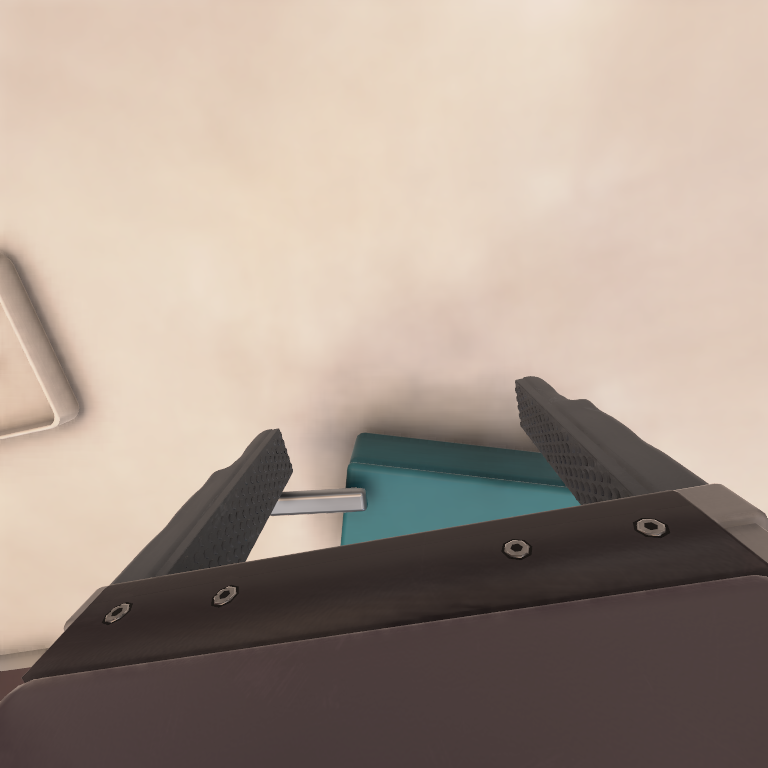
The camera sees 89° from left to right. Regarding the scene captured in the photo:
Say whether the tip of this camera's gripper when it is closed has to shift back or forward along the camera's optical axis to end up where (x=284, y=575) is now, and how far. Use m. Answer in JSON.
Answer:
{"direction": "back", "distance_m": 0.115}

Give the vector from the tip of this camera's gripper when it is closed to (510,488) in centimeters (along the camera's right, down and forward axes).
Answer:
(5.5, 3.1, 0.7)

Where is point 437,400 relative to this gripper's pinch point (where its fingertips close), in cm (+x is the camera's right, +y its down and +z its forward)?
(2.4, -1.1, 4.4)

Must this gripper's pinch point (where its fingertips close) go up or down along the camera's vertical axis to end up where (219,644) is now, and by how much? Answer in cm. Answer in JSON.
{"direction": "down", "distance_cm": 1.8}

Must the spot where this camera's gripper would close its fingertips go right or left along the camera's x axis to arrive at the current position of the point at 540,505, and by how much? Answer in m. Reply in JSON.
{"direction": "right", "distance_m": 0.070}

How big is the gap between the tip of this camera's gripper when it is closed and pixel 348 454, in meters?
0.068

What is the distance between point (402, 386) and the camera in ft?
0.745

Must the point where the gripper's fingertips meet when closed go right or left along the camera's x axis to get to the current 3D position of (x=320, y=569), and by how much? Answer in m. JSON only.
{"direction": "left", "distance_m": 0.018}

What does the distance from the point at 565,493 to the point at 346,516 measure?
0.358 feet

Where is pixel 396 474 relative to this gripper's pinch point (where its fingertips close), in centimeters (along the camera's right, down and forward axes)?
(-0.1, 2.4, 0.8)

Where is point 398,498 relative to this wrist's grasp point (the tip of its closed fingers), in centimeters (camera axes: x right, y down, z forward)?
(0.0, 3.7, 1.1)

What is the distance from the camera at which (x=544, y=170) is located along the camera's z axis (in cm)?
19.3

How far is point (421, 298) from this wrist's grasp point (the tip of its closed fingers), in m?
0.074

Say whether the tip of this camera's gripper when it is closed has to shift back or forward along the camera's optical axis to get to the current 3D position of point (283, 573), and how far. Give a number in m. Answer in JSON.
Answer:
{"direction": "back", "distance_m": 0.114}

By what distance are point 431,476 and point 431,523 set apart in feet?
0.086

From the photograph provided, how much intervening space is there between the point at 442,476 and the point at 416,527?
3.1cm

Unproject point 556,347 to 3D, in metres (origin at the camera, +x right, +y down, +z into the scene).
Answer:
(0.095, -0.020, 0.217)

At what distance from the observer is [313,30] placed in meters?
0.181

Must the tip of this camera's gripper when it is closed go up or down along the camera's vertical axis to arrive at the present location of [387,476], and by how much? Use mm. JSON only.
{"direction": "down", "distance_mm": 25}

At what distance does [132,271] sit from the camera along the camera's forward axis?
0.216 meters
